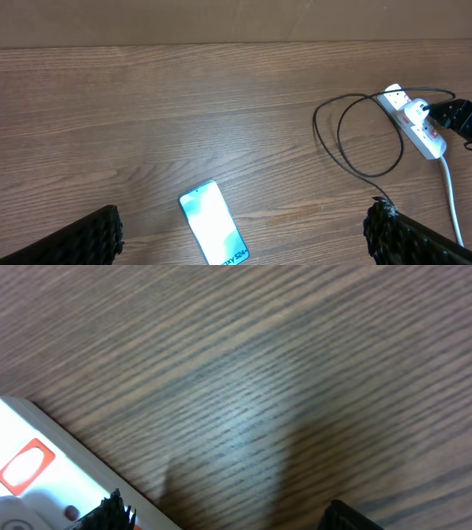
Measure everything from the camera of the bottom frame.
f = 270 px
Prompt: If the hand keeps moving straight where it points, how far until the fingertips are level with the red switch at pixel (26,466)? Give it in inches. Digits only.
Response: 0.9

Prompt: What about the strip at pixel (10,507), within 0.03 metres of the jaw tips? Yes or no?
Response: no

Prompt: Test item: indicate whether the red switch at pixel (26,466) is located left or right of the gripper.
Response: left

